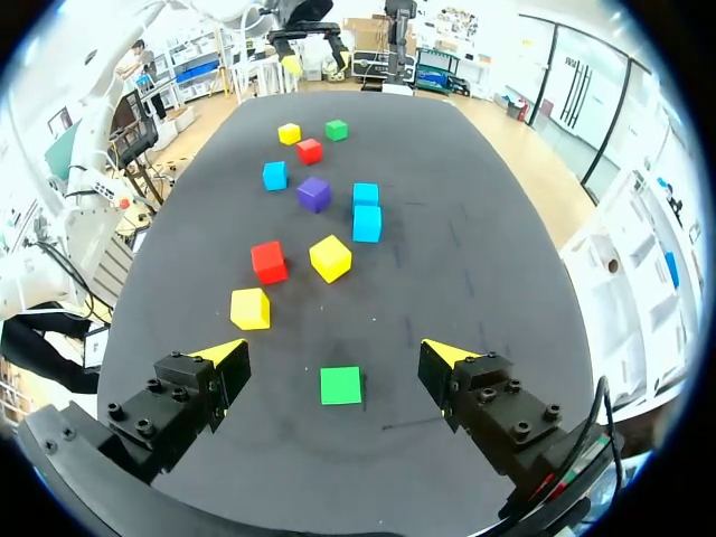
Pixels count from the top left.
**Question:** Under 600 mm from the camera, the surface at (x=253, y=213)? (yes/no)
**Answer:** Yes

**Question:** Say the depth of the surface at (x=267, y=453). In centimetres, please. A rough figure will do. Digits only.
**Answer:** 15

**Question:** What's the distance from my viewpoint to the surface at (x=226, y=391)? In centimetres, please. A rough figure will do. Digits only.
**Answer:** 7

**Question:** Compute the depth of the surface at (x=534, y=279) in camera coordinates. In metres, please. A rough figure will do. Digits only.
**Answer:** 0.25

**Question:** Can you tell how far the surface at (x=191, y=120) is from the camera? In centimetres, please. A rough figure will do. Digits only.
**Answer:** 234

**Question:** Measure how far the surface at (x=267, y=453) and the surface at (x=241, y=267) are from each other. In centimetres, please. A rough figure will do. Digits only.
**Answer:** 20

